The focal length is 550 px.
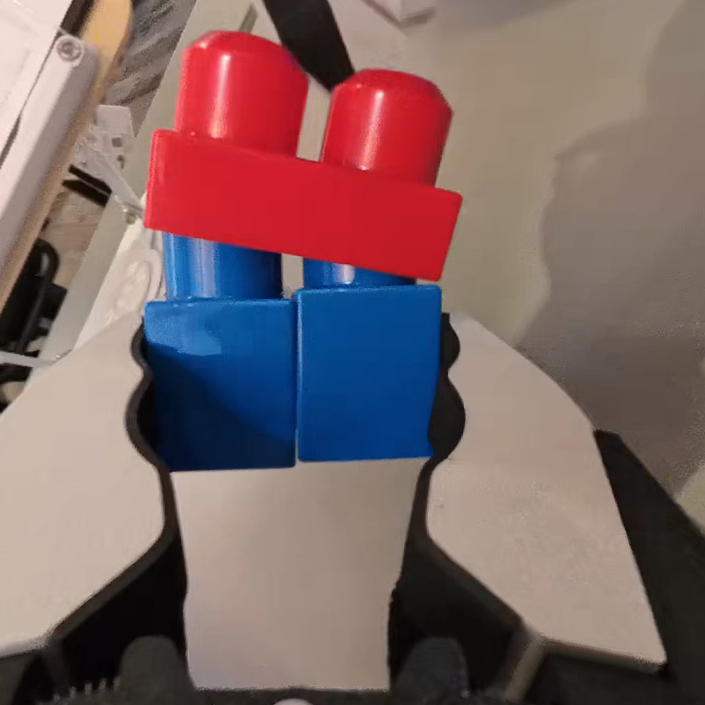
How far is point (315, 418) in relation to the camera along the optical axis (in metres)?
0.120

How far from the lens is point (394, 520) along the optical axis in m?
0.207

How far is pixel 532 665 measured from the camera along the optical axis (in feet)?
0.208

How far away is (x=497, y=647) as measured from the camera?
0.067m

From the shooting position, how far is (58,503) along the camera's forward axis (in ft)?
0.237

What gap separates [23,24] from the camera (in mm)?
277

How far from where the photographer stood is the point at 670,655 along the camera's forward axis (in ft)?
0.205

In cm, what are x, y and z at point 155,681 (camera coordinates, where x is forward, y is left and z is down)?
(5.4, 2.1, 3.4)

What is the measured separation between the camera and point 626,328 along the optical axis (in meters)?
0.179

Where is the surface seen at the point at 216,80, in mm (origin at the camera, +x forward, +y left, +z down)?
(102, 27, -51)

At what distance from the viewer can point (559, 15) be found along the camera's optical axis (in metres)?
0.242
